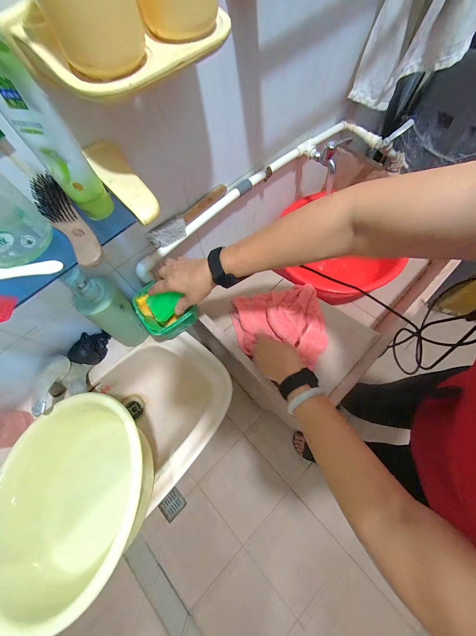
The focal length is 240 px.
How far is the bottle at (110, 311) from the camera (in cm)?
47.7
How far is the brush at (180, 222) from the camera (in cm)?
50.5
